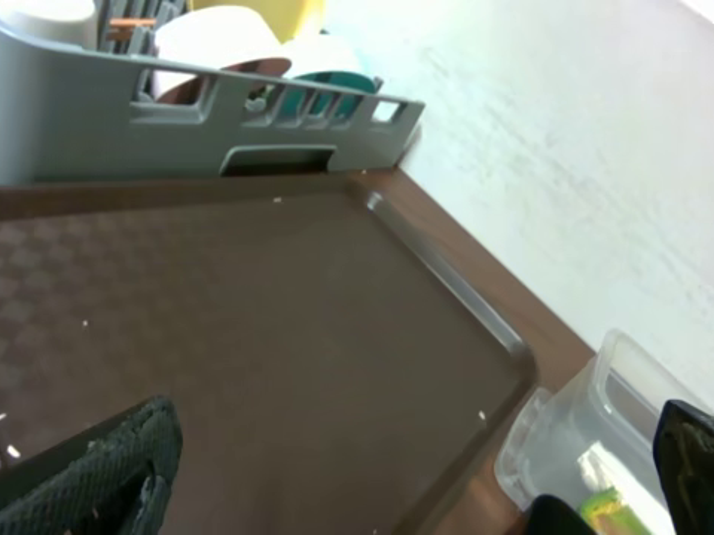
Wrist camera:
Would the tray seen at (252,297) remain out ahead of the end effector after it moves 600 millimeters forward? no
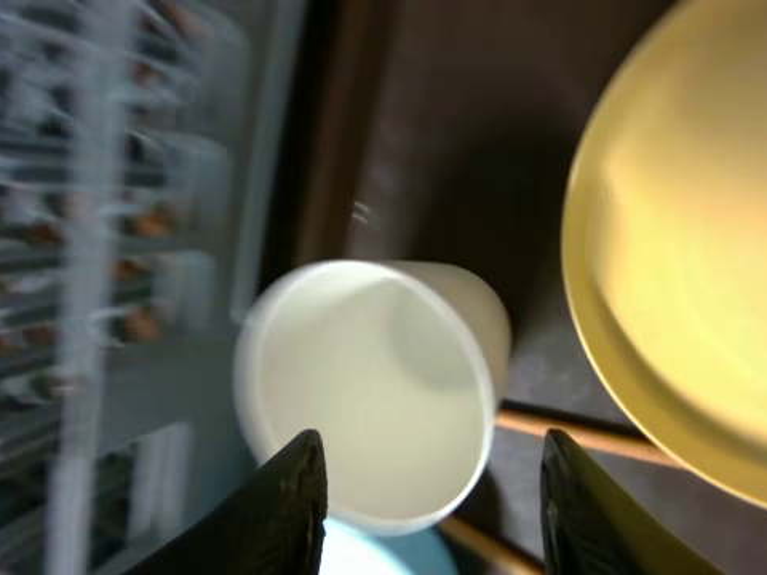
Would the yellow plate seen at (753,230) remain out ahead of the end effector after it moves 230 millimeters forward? no
